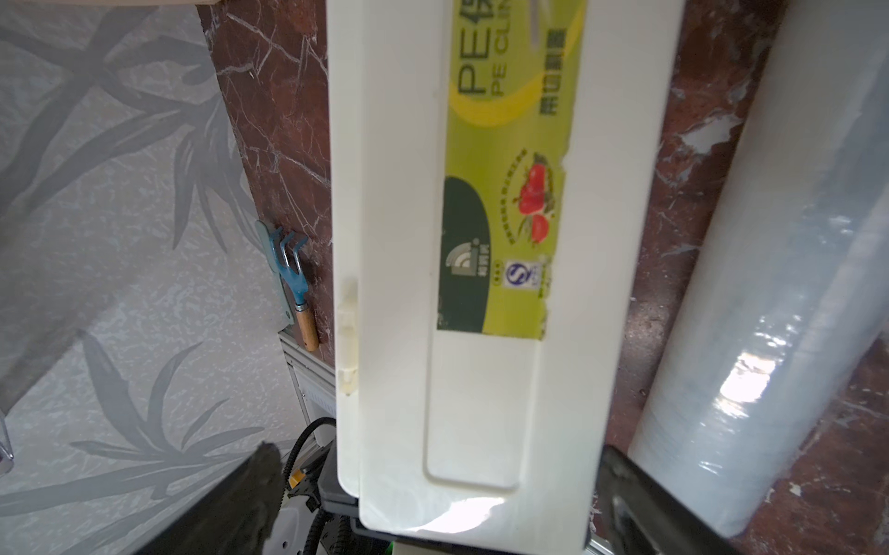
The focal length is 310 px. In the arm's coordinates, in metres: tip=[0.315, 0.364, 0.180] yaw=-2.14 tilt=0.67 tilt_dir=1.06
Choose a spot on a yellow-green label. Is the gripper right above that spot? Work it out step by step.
Yellow-green label: at (514, 39)
Spot straight below the gripper: (450, 459)
Gap right in the picture ≈ -0.006 m, after correcting for the viewing angle (in raw pixels, the point is right of the landing spot)
Gap up in the picture ≈ 0.100 m
Picture right, in the arm's axes = (cos(yaw), sin(yaw)) = (cos(-2.14), sin(-2.14)) = (-0.539, -0.842)
Picture up, in the arm's axes = (-sin(yaw), cos(yaw)) = (0.842, -0.539)
Move = gap right * picture right + gap up * picture up = -0.006 * (-0.539, -0.842) + 0.100 * (0.842, -0.539) = (0.087, -0.049) m
Target = tip + move = (0.315, 0.364) + (0.087, -0.049) = (0.402, 0.315) m
Length of the move = sqrt(0.087^2 + (-0.049)^2) = 0.100 m
Lined up (within 0.02 m)? 0.100 >= 0.02, so no
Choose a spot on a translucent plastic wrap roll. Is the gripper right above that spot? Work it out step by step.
Translucent plastic wrap roll: at (785, 307)
Spot straight below the gripper: (450, 459)
Gap right in the picture ≈ 0.075 m
Gap up in the picture ≈ 0.023 m
Picture right, in the arm's axes = (cos(yaw), sin(yaw)) = (cos(-2.14), sin(-2.14)) = (-0.539, -0.842)
Picture up, in the arm's axes = (-sin(yaw), cos(yaw)) = (0.842, -0.539)
Move = gap right * picture right + gap up * picture up = 0.075 * (-0.539, -0.842) + 0.023 * (0.842, -0.539) = (-0.021, -0.076) m
Target = tip + move = (0.315, 0.364) + (-0.021, -0.076) = (0.294, 0.288) m
Length of the move = sqrt((-0.021)^2 + (-0.076)^2) = 0.079 m
Lined up (within 0.02 m)? 0.079 >= 0.02, so no
